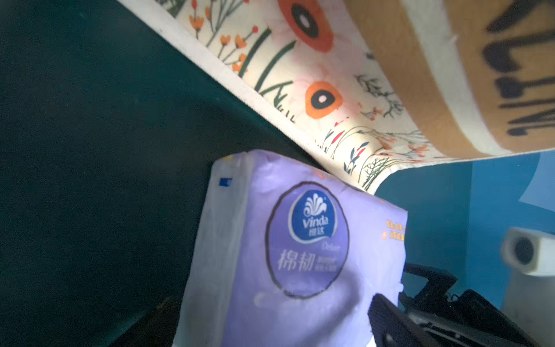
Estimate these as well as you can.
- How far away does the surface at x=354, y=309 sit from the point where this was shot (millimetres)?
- 101 millimetres
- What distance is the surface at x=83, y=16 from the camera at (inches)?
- 3.1 inches
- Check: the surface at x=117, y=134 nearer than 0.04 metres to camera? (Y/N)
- N
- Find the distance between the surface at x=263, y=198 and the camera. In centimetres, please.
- 7.7 centimetres
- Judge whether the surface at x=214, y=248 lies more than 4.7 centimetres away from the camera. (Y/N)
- Y
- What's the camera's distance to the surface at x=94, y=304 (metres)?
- 0.087 metres
